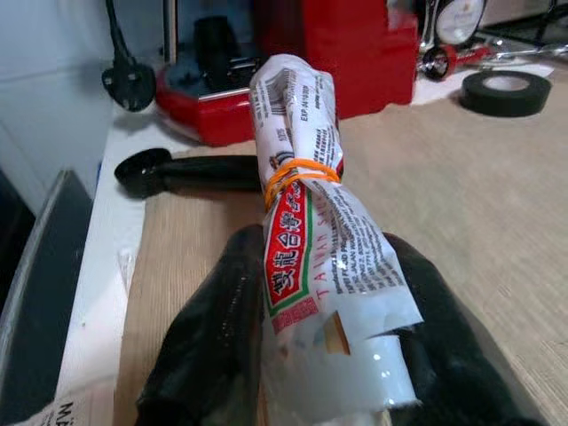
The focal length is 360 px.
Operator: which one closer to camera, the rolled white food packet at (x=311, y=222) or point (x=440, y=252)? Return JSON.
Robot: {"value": "rolled white food packet at (x=311, y=222)"}
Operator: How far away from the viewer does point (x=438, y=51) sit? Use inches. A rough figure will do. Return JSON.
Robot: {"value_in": 15}
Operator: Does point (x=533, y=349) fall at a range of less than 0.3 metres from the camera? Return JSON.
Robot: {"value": true}
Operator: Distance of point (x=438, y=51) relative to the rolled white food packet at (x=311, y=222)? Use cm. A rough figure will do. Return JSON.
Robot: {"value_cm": 39}
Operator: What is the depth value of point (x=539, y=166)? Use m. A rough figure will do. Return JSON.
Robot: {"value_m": 0.26}
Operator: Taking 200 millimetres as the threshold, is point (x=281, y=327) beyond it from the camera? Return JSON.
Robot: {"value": false}
